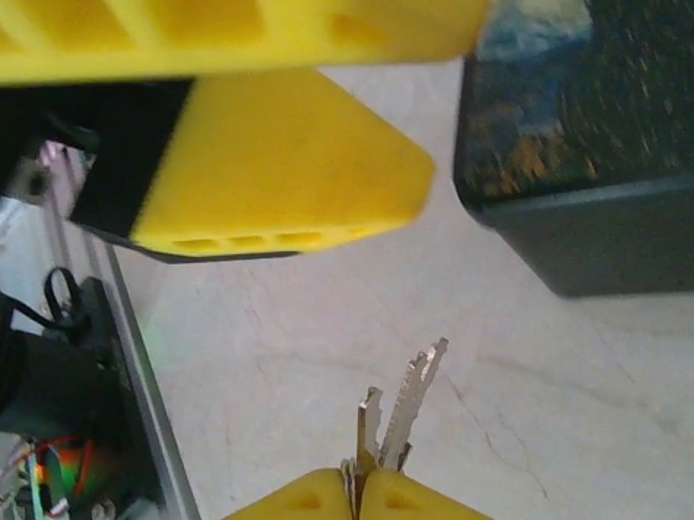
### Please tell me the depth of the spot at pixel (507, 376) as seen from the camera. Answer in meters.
approx. 0.229 m

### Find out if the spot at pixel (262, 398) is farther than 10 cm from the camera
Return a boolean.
true

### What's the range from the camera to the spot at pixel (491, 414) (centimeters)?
approx. 22.7 cm

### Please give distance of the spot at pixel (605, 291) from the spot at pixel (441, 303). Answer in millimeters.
approx. 73 mm

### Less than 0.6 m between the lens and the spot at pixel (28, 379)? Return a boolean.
true

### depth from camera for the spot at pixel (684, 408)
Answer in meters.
approx. 0.189 m

